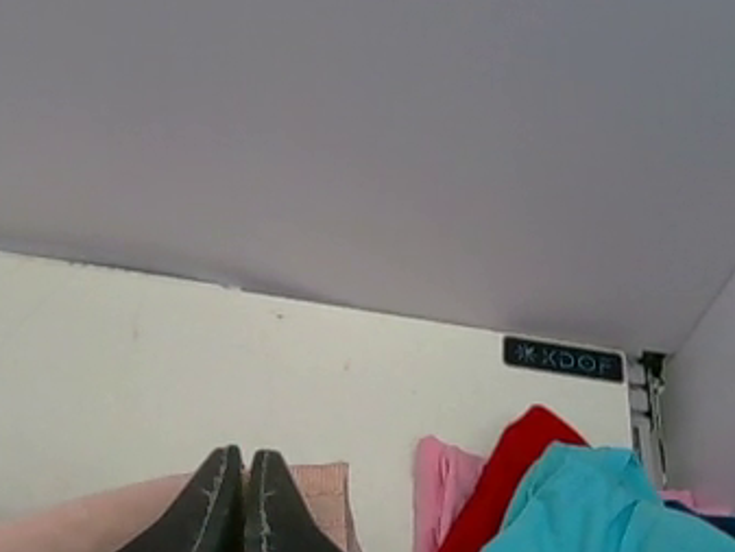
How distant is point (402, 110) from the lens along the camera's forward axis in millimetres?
648

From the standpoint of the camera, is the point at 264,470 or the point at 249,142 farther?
the point at 249,142

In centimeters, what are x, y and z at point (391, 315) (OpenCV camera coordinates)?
(2.1, 3.8, 81.3)

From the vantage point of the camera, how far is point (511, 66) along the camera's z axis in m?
0.61

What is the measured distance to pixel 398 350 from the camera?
0.79 m

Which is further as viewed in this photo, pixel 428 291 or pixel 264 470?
pixel 428 291

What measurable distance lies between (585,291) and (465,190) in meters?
0.16

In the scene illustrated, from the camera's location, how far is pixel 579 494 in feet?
1.89

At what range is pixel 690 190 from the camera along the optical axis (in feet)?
2.24

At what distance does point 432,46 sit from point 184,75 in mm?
182

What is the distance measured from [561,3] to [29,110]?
0.41 metres

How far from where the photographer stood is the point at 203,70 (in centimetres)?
63.5

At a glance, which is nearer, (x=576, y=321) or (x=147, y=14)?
(x=147, y=14)

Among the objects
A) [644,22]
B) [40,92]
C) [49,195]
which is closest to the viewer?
[644,22]

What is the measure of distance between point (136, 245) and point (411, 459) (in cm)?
31.9

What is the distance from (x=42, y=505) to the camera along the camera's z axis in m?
0.65

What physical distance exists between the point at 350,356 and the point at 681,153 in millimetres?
315

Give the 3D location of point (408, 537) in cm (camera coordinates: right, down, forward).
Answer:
(3.3, 20.9, 67.1)

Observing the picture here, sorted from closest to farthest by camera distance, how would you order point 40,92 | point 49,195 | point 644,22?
point 644,22 → point 40,92 → point 49,195

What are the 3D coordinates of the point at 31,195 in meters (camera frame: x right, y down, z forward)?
(-0.300, -0.072, 0.748)

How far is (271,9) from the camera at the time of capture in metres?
0.59

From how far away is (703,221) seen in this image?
0.70 metres

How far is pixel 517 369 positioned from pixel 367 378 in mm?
140
